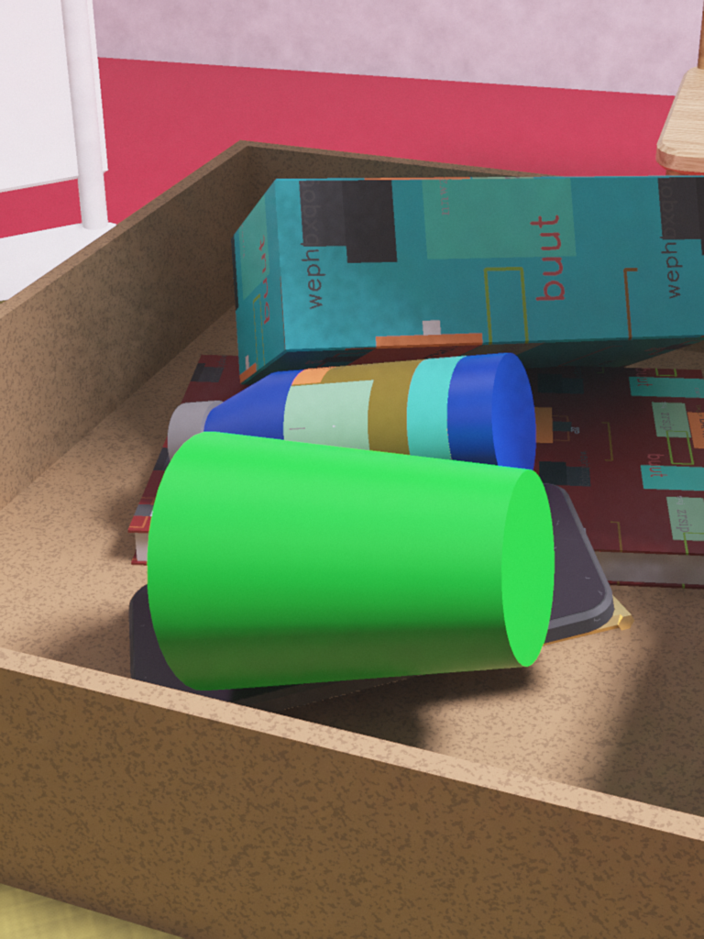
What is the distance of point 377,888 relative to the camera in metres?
0.370

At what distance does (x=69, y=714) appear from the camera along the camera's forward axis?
1.253 feet

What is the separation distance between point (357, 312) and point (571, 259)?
0.278ft

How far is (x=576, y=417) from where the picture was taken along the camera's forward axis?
0.618 meters

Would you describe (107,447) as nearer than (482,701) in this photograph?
No

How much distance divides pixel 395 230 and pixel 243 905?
26.5cm

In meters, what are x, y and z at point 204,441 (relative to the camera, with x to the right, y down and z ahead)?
(-0.042, -0.008, 0.445)

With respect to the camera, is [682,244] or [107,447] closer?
[682,244]

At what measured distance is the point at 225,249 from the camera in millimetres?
735

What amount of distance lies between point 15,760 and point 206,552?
7.3 cm

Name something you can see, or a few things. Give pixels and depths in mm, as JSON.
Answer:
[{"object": "box", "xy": [468, 270], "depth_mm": 571}]

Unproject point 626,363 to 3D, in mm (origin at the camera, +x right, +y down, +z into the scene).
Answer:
(116, -45, 664)

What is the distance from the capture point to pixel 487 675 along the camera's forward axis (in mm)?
497

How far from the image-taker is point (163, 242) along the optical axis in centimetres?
67.5

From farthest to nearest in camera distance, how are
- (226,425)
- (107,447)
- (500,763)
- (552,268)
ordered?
(107,447)
(552,268)
(226,425)
(500,763)

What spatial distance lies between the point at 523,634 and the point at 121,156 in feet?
10.257

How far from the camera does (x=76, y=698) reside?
378 mm

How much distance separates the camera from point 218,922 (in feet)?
1.304
